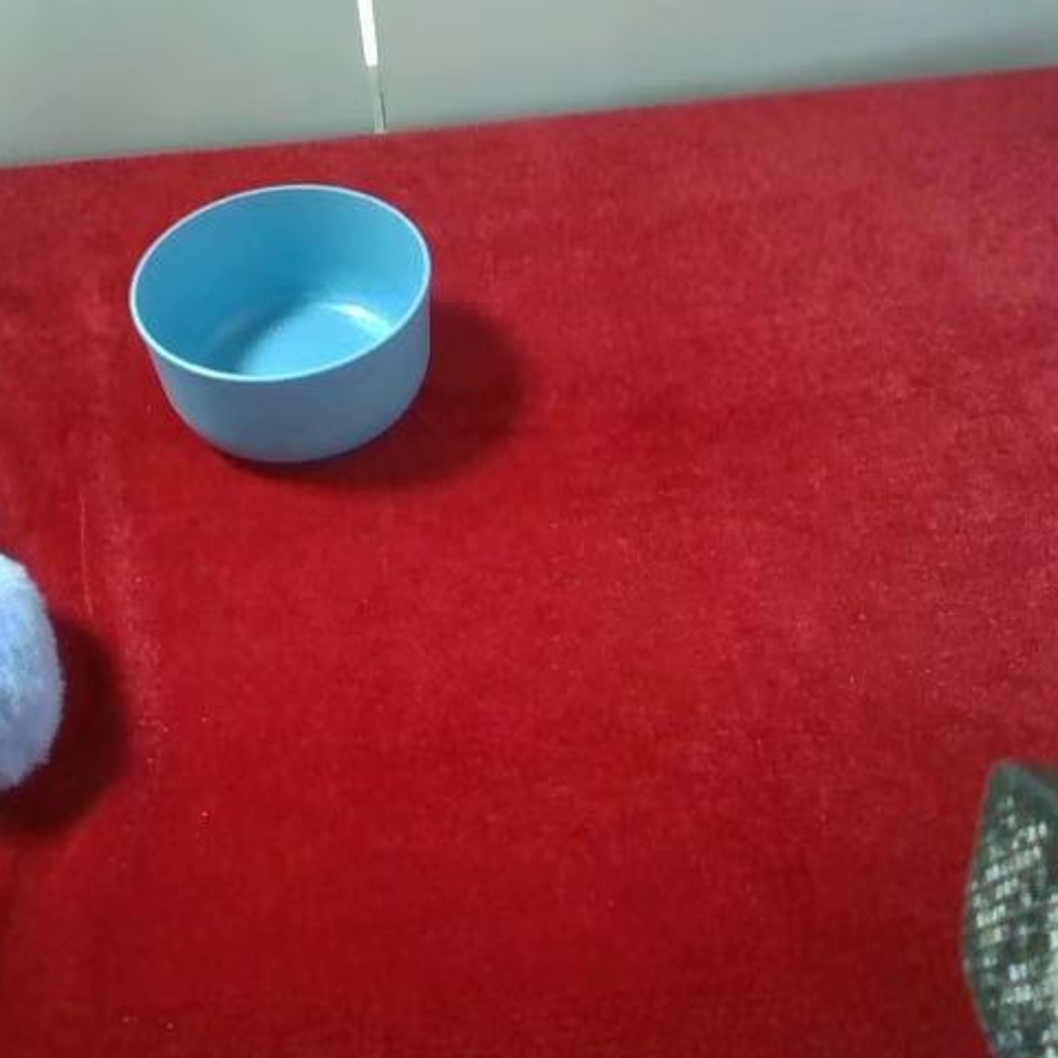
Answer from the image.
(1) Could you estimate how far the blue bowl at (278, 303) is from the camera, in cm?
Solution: 57.2 centimetres
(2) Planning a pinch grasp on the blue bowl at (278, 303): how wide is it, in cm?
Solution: 10.8 centimetres
